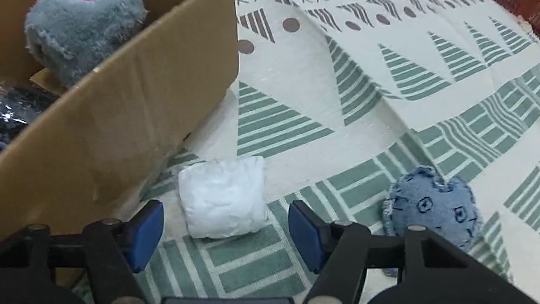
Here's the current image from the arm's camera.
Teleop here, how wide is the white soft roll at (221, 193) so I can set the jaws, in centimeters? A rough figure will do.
That'd be about 4 centimeters.
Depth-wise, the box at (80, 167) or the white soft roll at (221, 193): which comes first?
It looks like the box is nearer.
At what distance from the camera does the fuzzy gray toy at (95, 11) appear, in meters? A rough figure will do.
Close to 0.17 meters.
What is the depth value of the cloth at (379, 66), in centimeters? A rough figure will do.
I'd say 27 centimeters.
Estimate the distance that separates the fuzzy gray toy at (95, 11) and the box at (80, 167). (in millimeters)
Close to 98 millimeters.
